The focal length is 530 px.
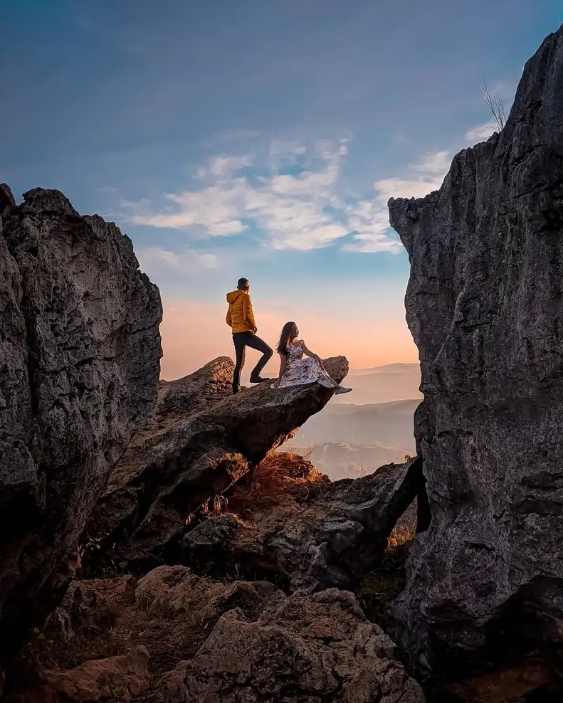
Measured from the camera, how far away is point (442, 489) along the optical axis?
8495 millimetres

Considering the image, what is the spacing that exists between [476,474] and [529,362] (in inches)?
78.2

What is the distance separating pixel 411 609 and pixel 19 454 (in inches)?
254

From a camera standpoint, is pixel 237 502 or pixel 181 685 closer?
pixel 181 685

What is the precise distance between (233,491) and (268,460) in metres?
1.44

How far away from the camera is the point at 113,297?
6.98 metres

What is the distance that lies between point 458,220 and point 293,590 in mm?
7437

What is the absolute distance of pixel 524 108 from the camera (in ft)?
24.6

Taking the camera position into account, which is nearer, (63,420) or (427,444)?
(63,420)

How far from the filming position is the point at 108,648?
7183mm

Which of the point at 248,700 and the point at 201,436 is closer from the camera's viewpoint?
the point at 248,700

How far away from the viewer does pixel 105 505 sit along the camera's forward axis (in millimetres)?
11770

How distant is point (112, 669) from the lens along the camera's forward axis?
6.39m

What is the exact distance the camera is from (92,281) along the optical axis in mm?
6729

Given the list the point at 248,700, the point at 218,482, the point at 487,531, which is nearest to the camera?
the point at 248,700

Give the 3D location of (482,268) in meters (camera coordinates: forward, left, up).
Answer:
(7.98, -3.02, 1.25)

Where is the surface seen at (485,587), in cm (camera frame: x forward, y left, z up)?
(740, -284, -330)

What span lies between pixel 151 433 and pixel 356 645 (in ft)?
29.7

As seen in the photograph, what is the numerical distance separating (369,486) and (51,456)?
292 inches

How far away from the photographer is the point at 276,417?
12.7 m

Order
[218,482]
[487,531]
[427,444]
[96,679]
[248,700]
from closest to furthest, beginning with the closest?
[248,700] < [96,679] < [487,531] < [427,444] < [218,482]

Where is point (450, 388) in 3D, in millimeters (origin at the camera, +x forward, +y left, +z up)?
(8302, -2643, -576)

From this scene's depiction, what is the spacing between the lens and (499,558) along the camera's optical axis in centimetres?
733
